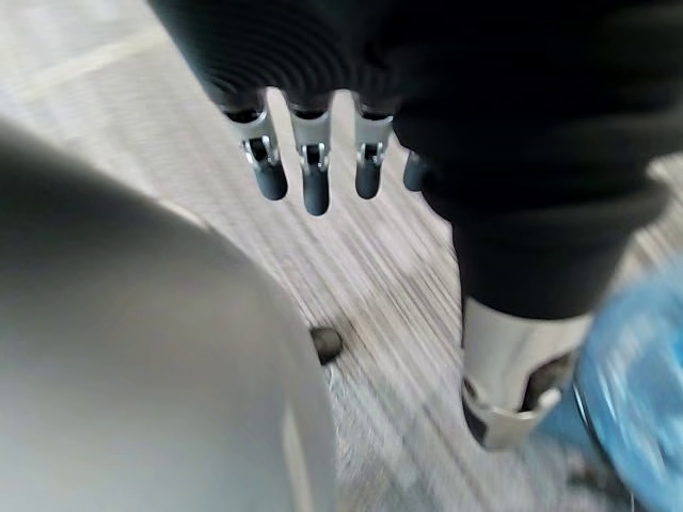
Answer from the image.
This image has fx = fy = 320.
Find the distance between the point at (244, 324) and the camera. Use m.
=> It's roughly 0.163 meters from the lens.
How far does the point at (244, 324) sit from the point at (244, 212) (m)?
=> Around 0.442 meters.
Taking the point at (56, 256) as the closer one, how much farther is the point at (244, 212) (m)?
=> By about 0.461 meters.
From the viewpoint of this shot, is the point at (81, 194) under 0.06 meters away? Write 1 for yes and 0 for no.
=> 0
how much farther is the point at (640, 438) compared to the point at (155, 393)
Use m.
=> 0.164 meters more distance.
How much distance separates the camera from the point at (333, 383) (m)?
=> The camera is 0.517 meters from the point at (333, 383).
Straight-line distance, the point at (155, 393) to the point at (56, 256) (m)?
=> ~0.057 meters
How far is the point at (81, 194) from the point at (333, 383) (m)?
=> I get 0.459 meters.
